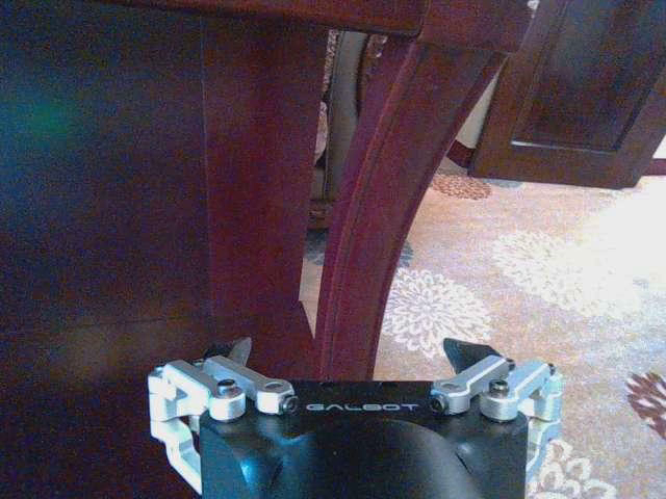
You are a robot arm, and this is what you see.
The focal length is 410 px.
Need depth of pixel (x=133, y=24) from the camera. Roughly 54.4 cm.
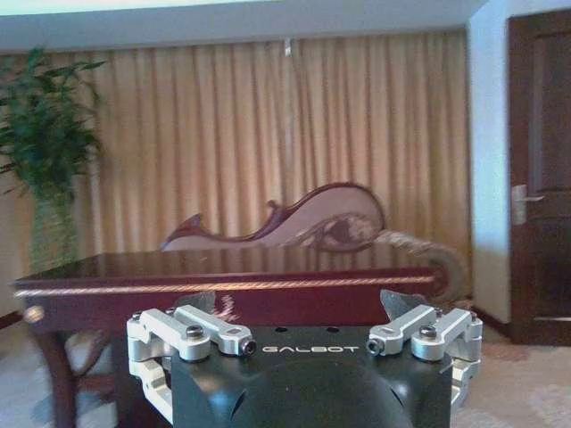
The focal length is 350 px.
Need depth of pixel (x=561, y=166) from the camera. Roughly 202.9 cm.
